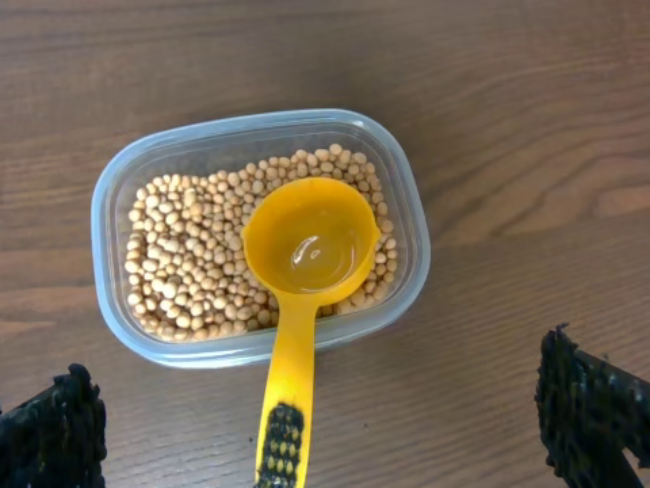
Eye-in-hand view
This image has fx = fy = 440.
Input: how far ahead along the gripper direction is the bowl at pixel <203, 148>
Measure in m.
Output: Approximately 0.159 metres.
Input: how far ahead along the gripper direction is the yellow scoop at pixel <312, 232>
Measure in m.
Output: Approximately 0.145 metres.
Input: Within 0.01 metres, is the end effector aimed at the yellow scoop at pixel <312, 232>?
Output: No.
Input: How far apart sideways are the gripper tips and the bowl at pixel <203, 148>, and in what direction in m?
Output: 0.054 metres left.
Input: Teleop check: in the wrist view, should I jog up or down to line up with the bowl at pixel <203, 148>, and how far in m?
Output: 0.020 metres up.
